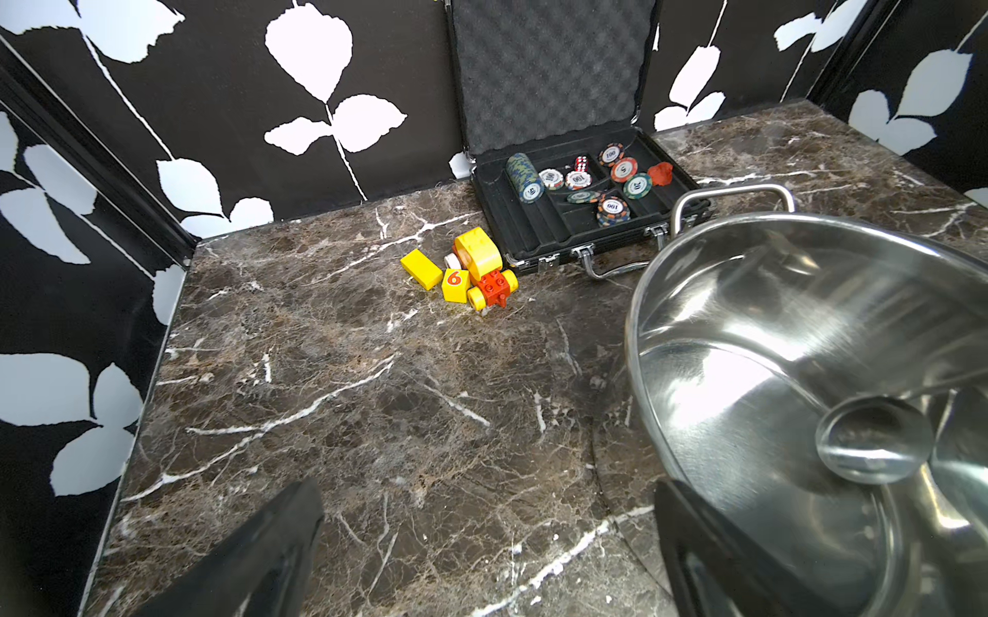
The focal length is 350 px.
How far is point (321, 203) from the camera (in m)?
0.585
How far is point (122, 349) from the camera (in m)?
0.435
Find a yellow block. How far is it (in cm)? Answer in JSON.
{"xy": [417, 264], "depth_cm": 46.7}
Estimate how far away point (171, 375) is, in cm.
41.3
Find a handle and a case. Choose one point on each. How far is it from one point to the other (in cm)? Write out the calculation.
Handle: at (701, 194), depth ≈ 27.7 cm
Case: at (550, 62), depth ≈ 49.0 cm
Difference across the image ≈ 24.8 cm
Depth difference = 49.0 − 27.7 = 21.3 cm
Straight-line distance = √(difference across the image² + depth difference²) = √(24.8² + 21.3²) = 32.7 cm
